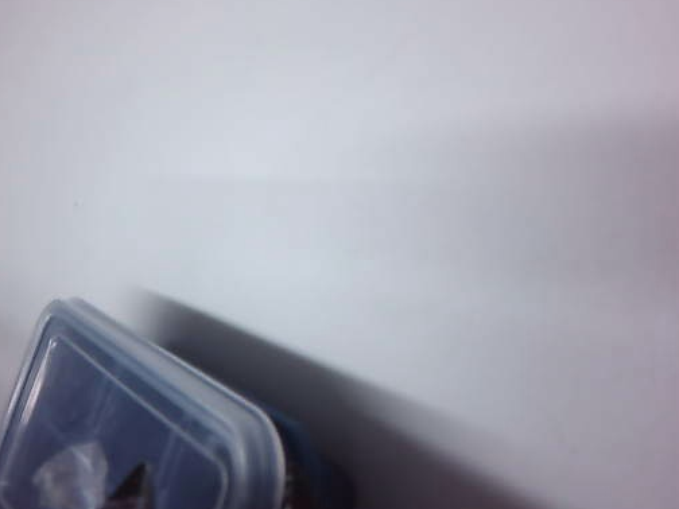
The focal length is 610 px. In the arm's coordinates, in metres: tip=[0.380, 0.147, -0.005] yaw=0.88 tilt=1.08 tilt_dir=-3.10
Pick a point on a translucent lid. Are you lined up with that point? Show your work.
Translucent lid: at (103, 405)
Going straight down, the gripper lands at: (405, 448)
Gap right in the picture: about -0.066 m
Gap up in the picture: about 0.004 m
Picture right, in the arm's axes = (cos(yaw), sin(yaw)) = (cos(0.88), sin(0.88)) = (0.637, 0.771)
Picture up, in the arm's axes = (-sin(yaw), cos(yaw)) = (-0.771, 0.637)
Move = gap right * picture right + gap up * picture up = -0.066 * (0.637, 0.771) + 0.004 * (-0.771, 0.637) = (-0.045, -0.048) m
New position = tip + move = (0.380, 0.147) + (-0.045, -0.048) = (0.335, 0.099) m
Distance to move = sqrt((-0.045)^2 + (-0.048)^2) = 0.066 m
Lined up (within 0.02 m)? 0.066 >= 0.02, so no
